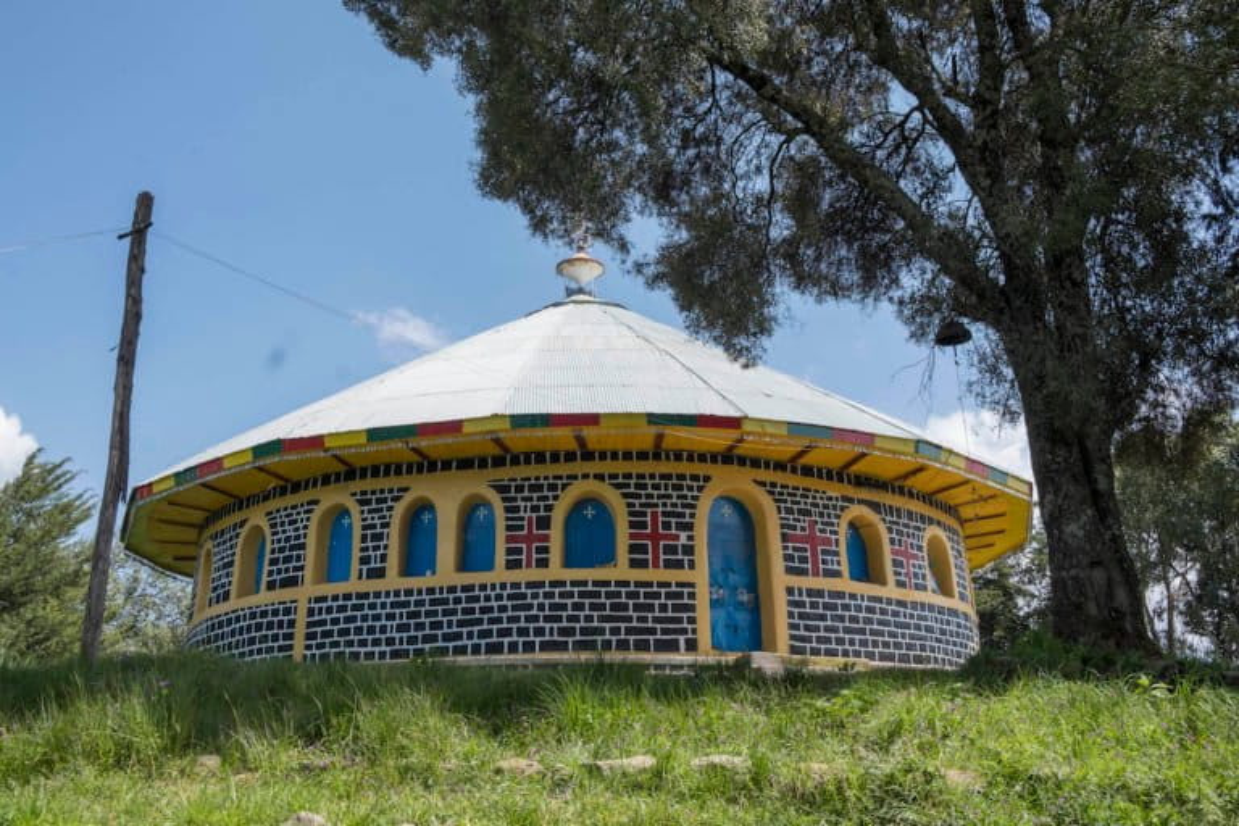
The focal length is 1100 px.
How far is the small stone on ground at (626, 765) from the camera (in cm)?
599.6
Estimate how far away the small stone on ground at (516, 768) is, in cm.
612.7
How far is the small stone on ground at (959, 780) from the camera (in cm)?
557.0
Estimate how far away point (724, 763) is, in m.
5.90
